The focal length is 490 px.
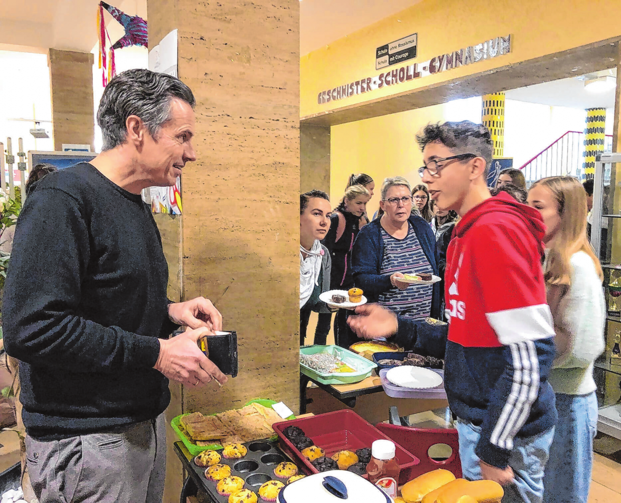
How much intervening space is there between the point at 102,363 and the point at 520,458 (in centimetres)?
115

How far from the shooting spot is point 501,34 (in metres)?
4.63

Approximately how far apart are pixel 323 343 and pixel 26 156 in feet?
10.9

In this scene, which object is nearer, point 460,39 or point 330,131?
point 460,39

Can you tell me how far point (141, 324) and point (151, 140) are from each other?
53 centimetres

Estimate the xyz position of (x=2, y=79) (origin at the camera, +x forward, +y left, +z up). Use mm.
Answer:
(10680, 6744, 3762)

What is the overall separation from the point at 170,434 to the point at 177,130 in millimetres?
1514

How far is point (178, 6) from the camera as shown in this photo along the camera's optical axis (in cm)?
197

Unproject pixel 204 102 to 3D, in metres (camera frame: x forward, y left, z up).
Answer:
(2.05, 0.44, 0.62)

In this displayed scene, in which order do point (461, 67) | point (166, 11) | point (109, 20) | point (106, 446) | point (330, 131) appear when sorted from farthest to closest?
point (330, 131) → point (109, 20) → point (461, 67) → point (166, 11) → point (106, 446)

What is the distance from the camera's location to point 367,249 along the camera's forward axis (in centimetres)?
317

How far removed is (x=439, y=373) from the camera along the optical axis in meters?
2.37

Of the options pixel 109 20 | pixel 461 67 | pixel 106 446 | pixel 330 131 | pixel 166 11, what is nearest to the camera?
pixel 106 446

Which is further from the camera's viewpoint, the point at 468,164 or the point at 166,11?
the point at 166,11

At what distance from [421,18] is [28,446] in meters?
5.82

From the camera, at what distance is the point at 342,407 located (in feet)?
9.26

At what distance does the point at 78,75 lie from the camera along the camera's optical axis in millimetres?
7578

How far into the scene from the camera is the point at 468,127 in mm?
1568

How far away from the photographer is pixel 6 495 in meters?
2.50

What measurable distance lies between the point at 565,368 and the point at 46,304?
1.89m

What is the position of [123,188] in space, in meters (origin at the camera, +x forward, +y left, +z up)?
(1.40, 0.54, 0.18)

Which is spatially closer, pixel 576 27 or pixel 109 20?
pixel 576 27

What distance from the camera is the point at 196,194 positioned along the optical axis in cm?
205
